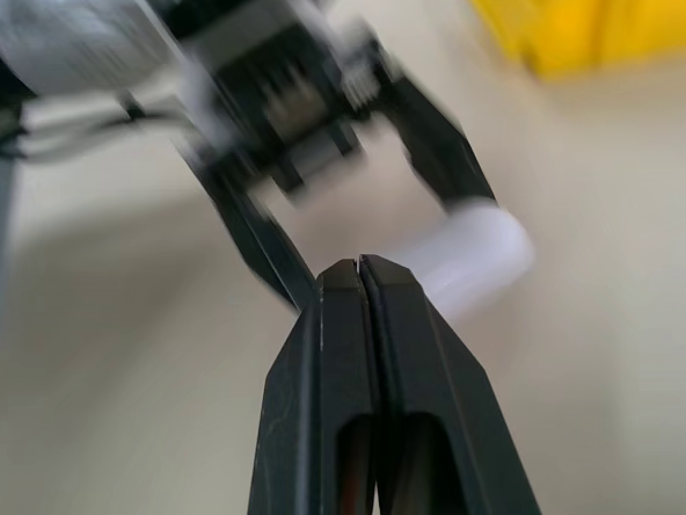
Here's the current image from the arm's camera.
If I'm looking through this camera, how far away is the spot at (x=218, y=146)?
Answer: 157 mm
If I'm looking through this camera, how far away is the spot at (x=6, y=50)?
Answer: 207 mm
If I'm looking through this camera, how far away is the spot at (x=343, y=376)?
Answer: 61 mm
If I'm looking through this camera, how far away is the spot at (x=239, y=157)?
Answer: 156 mm
